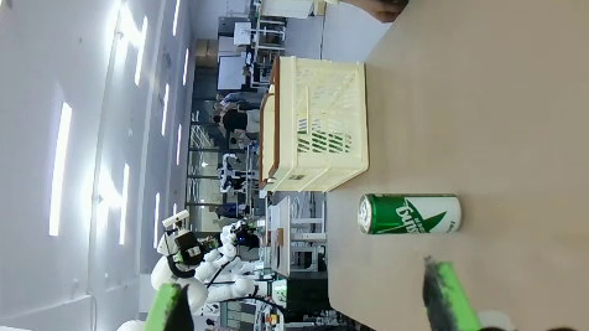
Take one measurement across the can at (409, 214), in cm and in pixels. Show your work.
True size: about 4.8 cm
Endpoints: (409, 195), (409, 232)
Size in the image = 232 - 195 = 37 px
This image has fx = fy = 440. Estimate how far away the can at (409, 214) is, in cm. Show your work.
Depth = focal length * true size / size in the image = 440 * 4.8 / 37 = 57.1 cm
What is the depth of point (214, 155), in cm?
488.1
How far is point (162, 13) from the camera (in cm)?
465.7
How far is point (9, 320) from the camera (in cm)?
205.5
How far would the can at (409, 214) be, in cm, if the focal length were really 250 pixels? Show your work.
Depth = focal length * true size / size in the image = 250 * 4.8 / 37 = 32.4 cm
